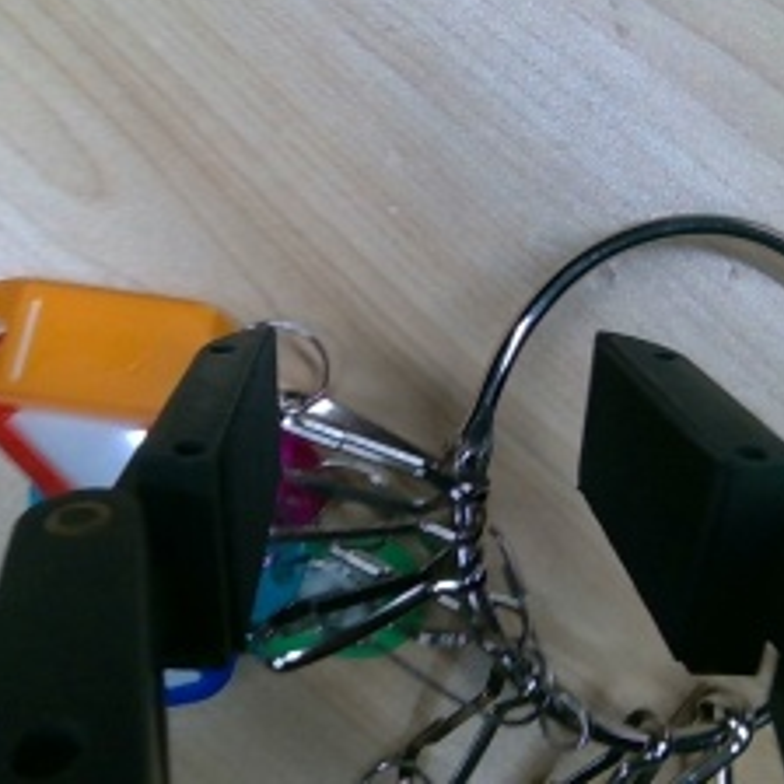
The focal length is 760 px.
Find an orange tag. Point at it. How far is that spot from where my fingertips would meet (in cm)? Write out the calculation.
Where the fingertips would meet: pixel (429, 408), depth: about 11.2 cm
Orange tag: pixel (57, 344), depth: about 12.2 cm
Forward = object depth - fingertip depth = 12.2 - 11.2 = 1.0 cm
Right of the fingertips: about -5.9 cm
Down from the fingertips: about -1.0 cm
Total distance = sqrt(forward^2 + right^2 + down^2) = sqrt(1.0^2 + (-5.9)^2 + (-1.0)^2) = 6.1 cm
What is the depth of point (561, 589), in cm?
13.6
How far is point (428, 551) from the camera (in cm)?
12.2
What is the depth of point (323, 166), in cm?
12.8
